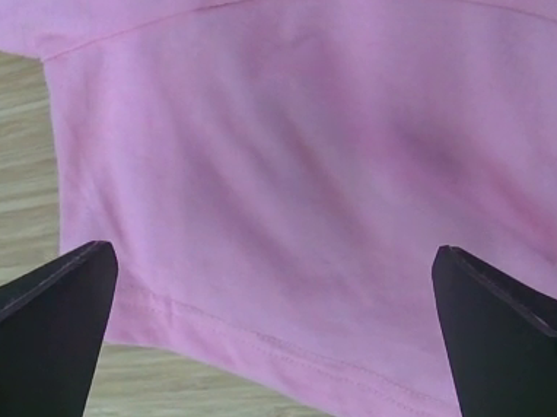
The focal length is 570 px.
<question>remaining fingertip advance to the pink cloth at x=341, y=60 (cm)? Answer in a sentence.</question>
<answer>Along the tool axis, the pink cloth at x=341, y=60 sits beyond the tool tip by 6.5 cm.</answer>
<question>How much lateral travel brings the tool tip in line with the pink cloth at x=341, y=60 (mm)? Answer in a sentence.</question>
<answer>The left/right displacement of the pink cloth at x=341, y=60 relative to the tool tip is 22 mm to the right.</answer>
